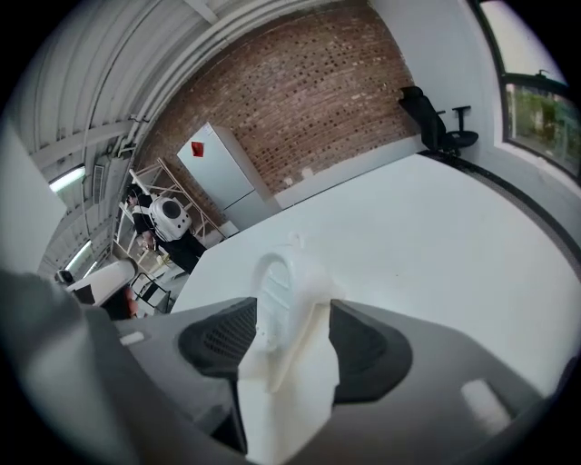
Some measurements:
In this image, the depth of the spot at pixel x=408, y=304 is roughly 11.2 centimetres.
The spot at pixel x=405, y=172 sits 24.8 centimetres from the camera.
The distance from the camera to the spot at pixel x=401, y=192 comes out to 21.8 centimetres.
